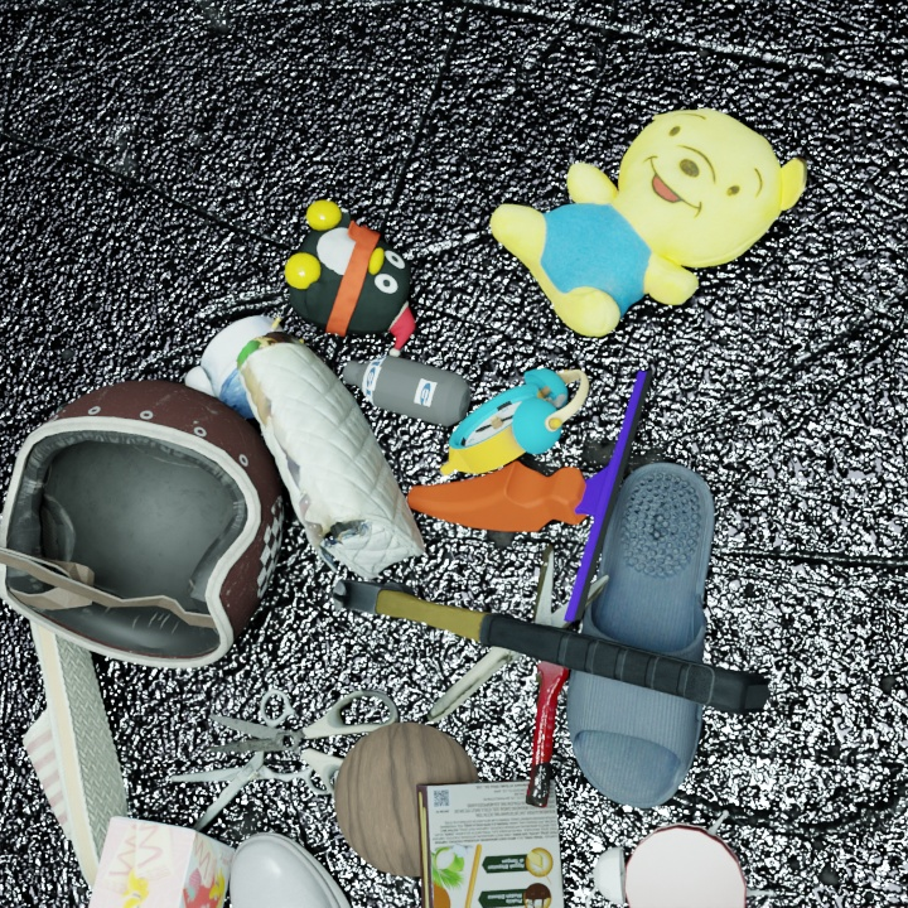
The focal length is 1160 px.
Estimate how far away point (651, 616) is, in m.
0.829
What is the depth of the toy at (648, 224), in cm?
92.8
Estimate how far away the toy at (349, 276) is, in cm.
99.6
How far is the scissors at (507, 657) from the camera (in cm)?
89.0
